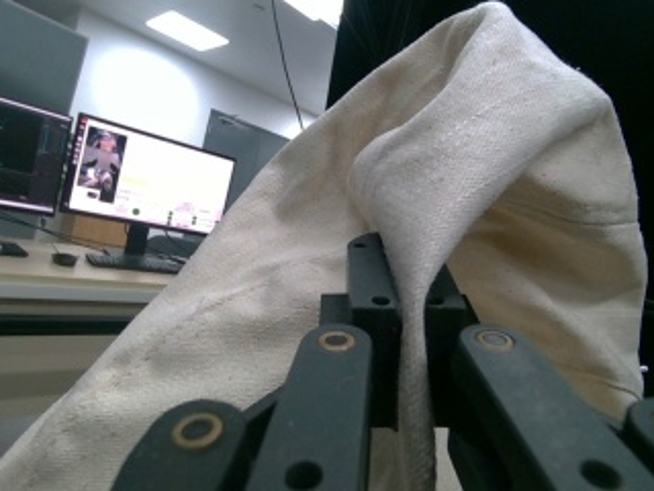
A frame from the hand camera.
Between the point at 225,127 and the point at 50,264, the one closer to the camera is the point at 50,264.
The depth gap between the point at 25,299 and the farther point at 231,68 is 3.17 m.
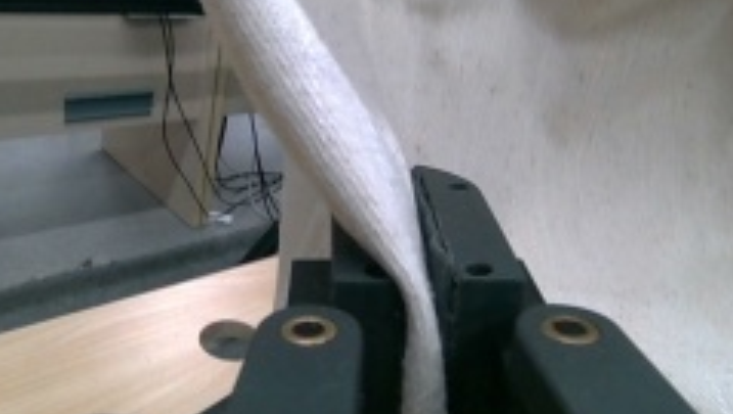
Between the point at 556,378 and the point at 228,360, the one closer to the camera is the point at 556,378.
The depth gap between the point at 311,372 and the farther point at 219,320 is 0.47 m.
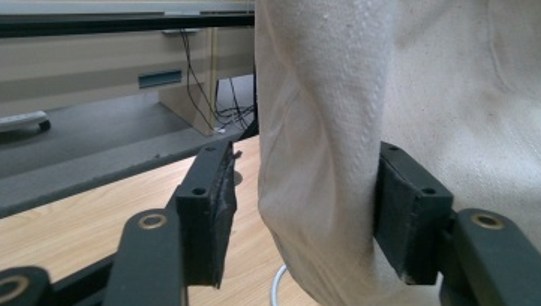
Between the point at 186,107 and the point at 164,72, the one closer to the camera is the point at 164,72.
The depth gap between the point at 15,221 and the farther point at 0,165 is 0.93 m.
